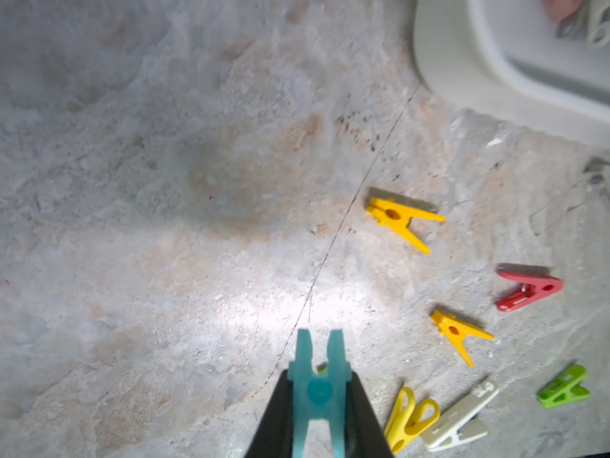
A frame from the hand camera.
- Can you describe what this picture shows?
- A gripper holds a teal clothespin above a mottled grey stone-look surface with yellow, red, white and green clothespins scattered on it and part of a white container in the top right corner.
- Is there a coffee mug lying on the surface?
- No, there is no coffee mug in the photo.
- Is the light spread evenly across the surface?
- No, there is a bright glare near the middle while the upper left looks dimmer.
- For the log: distance between the surface at (378, 426) and the teal clothespin at (318, 390)? Tell me briefly.
- Estimated: 2.1 cm.
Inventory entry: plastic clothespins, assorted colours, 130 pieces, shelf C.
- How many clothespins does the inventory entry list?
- 130 pieces
- What depth does the camera see the teal clothespin at (318, 390) at? Tell me briefly.
- Estimated at 7.9 cm.
